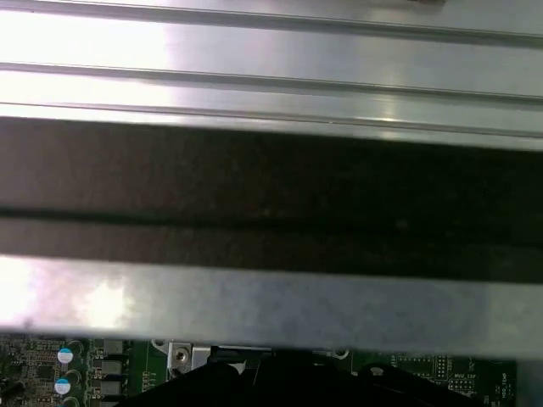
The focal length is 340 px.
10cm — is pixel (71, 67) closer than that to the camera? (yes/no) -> no
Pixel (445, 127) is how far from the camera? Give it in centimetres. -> About 21.3cm.
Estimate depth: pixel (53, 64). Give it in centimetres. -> I'd say 20.6cm.
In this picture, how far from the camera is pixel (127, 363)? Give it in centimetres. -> That's 17.3cm.
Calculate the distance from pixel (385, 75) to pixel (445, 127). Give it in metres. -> Approximately 0.051m.
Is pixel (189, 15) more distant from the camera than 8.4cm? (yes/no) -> yes
